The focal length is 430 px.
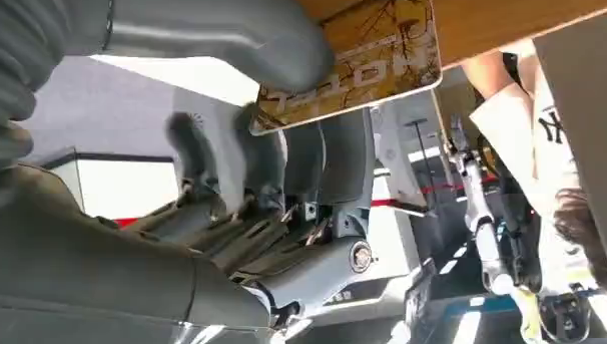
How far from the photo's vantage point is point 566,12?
4.65 inches

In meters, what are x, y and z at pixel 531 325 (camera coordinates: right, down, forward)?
(1.006, 0.678, 1.852)

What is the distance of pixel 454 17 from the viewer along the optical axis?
0.135 meters

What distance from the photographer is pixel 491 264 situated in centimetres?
183.9

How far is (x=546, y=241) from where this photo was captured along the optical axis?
176.9cm

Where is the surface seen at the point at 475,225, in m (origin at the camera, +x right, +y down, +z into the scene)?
(0.773, 0.239, 1.904)

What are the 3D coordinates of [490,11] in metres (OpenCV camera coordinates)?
(0.058, -0.050, 0.129)

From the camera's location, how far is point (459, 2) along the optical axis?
0.442 feet

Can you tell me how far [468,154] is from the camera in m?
1.962

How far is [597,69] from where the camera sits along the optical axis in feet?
0.821

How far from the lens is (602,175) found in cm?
23.4

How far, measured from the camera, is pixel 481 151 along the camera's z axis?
6.623 feet
